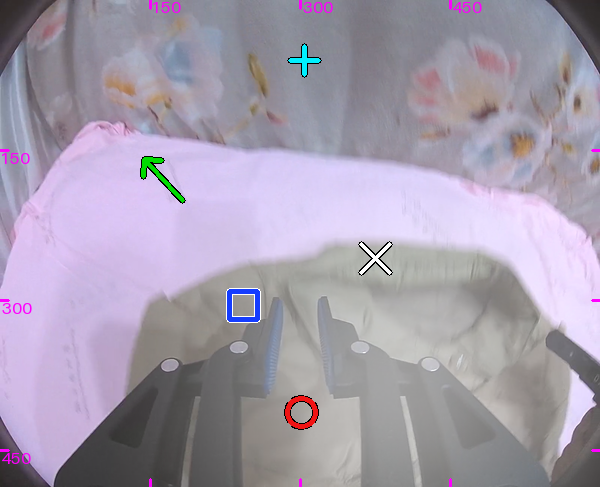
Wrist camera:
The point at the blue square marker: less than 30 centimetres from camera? yes
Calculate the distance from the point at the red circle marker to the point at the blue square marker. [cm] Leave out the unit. 9.0
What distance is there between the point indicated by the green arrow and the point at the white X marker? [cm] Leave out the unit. 33.8
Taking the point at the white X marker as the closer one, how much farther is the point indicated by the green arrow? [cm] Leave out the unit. 11.1
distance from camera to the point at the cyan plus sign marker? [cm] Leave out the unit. 22.4
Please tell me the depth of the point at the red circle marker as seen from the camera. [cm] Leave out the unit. 11.4
